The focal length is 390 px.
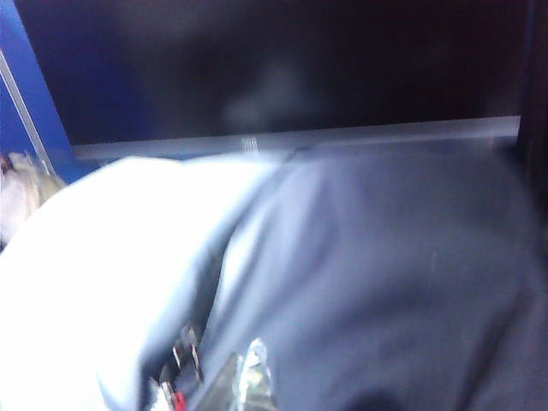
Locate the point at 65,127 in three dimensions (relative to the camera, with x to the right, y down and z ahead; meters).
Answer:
(-0.338, -0.122, 0.621)

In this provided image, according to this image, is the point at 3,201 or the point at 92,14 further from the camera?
the point at 3,201

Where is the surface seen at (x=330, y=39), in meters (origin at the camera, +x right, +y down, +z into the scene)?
(0.057, -0.185, 0.438)

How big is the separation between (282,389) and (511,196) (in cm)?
18.3

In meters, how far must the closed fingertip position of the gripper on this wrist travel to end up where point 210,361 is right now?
0.144

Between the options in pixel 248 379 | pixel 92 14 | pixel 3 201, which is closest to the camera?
pixel 248 379

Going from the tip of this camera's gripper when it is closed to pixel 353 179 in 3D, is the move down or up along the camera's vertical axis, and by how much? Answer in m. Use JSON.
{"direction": "up", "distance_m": 0.055}

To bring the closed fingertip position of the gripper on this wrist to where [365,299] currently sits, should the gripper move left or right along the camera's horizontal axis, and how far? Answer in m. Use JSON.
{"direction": "right", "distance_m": 0.054}

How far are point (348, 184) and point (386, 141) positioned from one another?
0.227 m

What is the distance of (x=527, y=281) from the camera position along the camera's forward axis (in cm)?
18.4

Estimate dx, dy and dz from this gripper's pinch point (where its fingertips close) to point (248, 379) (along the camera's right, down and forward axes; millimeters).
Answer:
(2, 1, -11)

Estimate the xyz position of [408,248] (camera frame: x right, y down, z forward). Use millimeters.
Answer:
(71, 24, 213)

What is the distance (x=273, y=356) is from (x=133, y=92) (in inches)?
18.45

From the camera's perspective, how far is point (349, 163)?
289 millimetres

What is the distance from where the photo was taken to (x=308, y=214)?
268 mm

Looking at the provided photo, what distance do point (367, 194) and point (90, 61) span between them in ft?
1.563

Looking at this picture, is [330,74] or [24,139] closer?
[330,74]

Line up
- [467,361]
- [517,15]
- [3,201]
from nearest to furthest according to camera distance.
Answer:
[467,361], [517,15], [3,201]

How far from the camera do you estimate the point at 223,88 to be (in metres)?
0.507

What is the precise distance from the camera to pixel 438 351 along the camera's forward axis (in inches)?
7.00

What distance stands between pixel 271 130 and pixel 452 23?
237mm

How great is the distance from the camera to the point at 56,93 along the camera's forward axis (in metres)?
0.594

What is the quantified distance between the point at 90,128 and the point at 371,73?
1.413ft

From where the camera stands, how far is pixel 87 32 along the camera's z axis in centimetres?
52.6

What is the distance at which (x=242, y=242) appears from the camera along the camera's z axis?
0.888ft

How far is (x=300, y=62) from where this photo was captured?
1.511ft

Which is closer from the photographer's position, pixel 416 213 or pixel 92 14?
pixel 416 213
